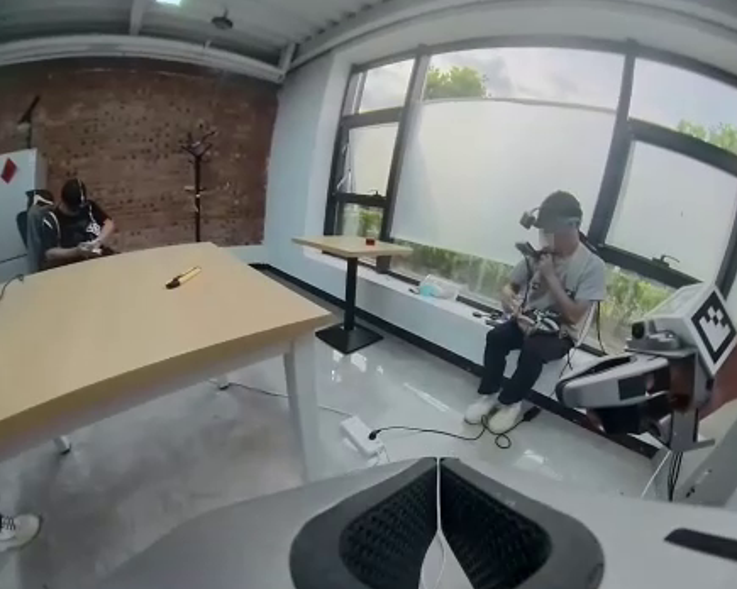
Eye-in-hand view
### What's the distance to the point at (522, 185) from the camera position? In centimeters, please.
Approximately 143.3 centimeters.

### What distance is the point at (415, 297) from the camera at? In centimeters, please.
Depth: 181.2 centimeters.

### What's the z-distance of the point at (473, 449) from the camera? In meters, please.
About 0.932 meters from the camera.

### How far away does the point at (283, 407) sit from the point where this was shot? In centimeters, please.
It's 120.7 centimeters away.

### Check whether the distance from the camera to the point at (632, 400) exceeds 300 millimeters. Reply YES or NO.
NO

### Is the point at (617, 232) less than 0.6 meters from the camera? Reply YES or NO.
NO

